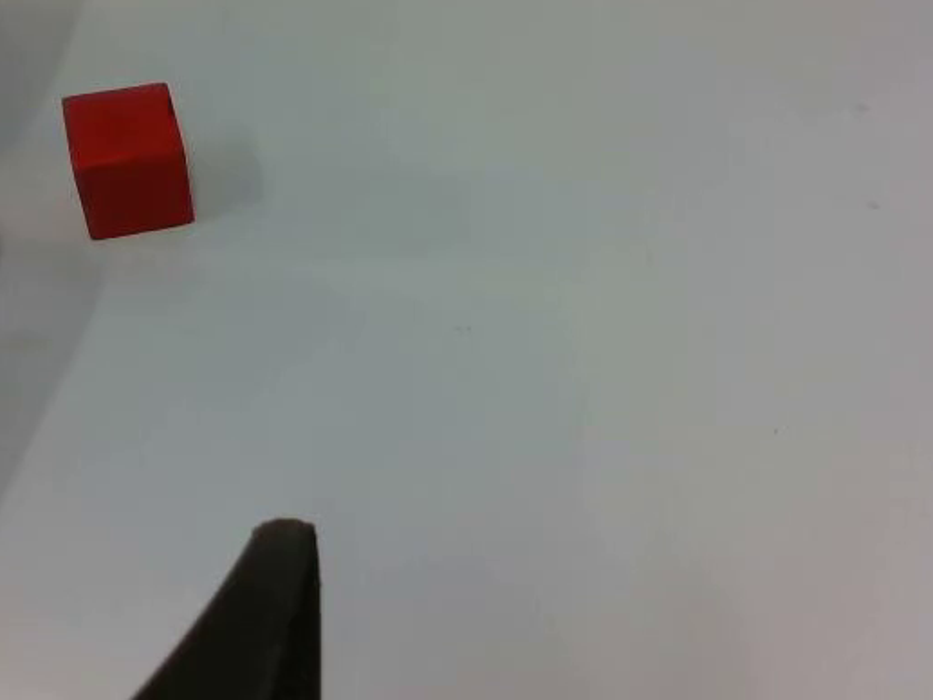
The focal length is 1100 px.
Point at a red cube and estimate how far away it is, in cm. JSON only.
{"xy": [127, 157], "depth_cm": 48.6}
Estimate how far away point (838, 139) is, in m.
0.568
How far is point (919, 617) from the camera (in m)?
0.401
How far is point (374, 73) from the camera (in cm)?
59.9
